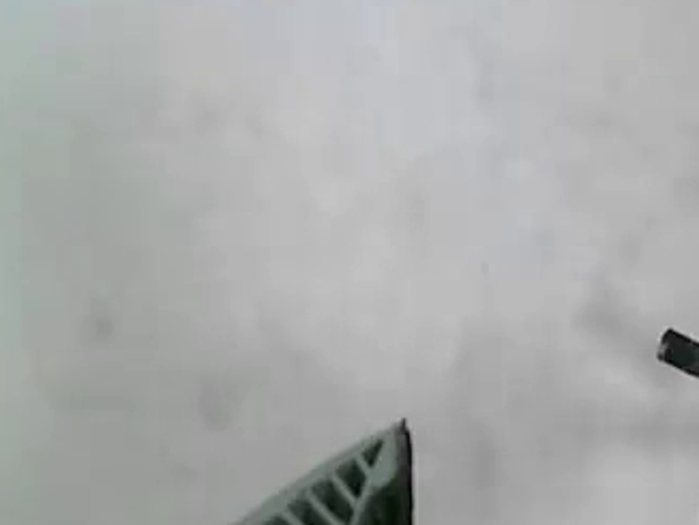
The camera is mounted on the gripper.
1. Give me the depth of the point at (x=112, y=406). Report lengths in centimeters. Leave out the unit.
19.1
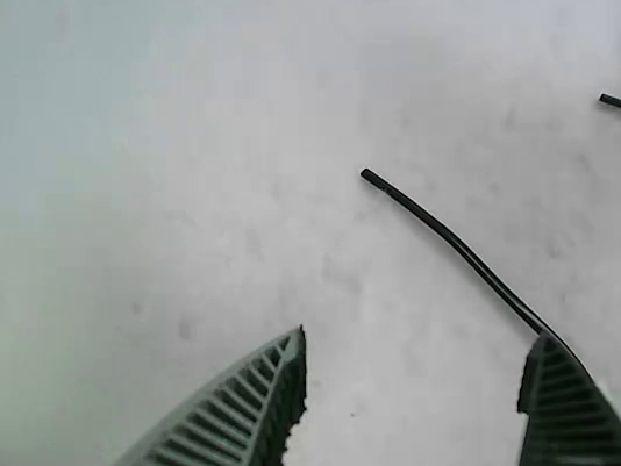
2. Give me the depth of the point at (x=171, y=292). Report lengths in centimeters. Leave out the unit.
25.7
